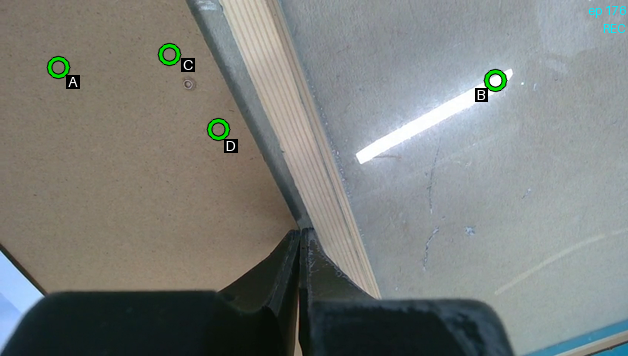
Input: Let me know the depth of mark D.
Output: 13.5 centimetres
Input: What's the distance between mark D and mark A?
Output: 6.1 centimetres
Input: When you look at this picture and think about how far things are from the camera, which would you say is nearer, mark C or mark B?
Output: Mark C
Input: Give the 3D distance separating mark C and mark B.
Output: 14.0 centimetres
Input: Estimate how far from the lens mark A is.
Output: 11.7 centimetres
